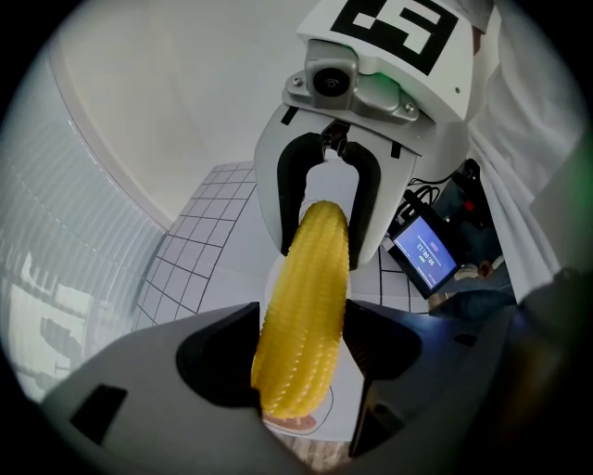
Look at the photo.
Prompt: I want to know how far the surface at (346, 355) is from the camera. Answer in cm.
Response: 14.8 cm.

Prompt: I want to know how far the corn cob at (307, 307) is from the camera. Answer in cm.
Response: 6.4 cm.

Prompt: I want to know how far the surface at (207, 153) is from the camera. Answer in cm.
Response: 40.3 cm.

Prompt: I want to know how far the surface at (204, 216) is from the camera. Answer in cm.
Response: 32.0 cm.

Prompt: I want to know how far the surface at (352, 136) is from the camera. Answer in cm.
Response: 7.1 cm.

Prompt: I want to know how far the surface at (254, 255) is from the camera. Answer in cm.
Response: 24.7 cm.

